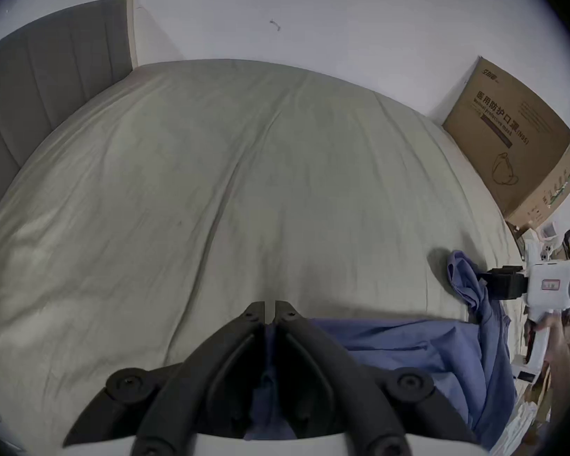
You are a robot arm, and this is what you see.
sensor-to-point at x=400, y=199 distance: 28.1 centimetres
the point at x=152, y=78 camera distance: 39.0 centimetres
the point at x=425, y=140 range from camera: 48.5 centimetres
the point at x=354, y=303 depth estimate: 17.9 centimetres
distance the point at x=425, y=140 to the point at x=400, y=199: 40.2 centimetres
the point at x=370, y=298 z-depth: 18.6 centimetres
